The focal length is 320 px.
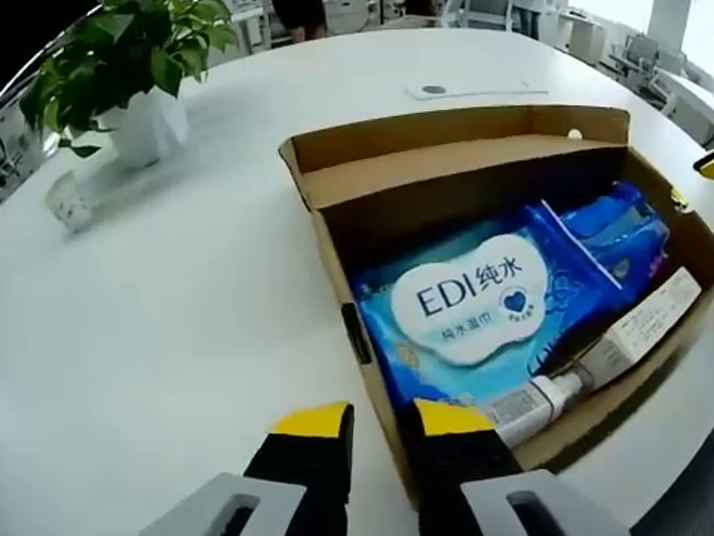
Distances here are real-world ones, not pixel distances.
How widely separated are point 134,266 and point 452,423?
350 millimetres

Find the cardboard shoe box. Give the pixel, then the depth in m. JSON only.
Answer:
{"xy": [343, 282], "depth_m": 0.138}

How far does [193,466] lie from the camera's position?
168 mm

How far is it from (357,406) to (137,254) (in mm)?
295

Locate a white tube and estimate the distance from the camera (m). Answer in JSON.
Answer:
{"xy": [527, 412], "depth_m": 0.139}

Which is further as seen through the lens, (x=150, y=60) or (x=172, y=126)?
(x=172, y=126)

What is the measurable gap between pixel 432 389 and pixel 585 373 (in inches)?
3.91

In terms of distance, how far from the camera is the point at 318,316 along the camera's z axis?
0.763 ft

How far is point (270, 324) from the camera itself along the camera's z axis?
232 mm

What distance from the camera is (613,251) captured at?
0.554 feet

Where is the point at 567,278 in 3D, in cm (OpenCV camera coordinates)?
(14.2, 0.7, 17.8)

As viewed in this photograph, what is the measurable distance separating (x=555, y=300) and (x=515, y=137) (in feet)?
0.76

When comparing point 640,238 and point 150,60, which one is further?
point 150,60

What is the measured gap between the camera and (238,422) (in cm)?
18.9

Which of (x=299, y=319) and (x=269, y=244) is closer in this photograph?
(x=299, y=319)

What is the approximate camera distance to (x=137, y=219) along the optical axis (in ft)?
1.11

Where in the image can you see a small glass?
(69,201)

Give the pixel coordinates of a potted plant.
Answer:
[135, 60]

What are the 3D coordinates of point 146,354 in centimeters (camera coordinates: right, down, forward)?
(-18.8, 7.5, 22.5)

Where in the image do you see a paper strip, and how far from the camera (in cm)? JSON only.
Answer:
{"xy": [477, 92], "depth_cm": 44.8}

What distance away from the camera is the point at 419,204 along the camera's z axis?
186mm

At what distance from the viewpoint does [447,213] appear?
19.9cm
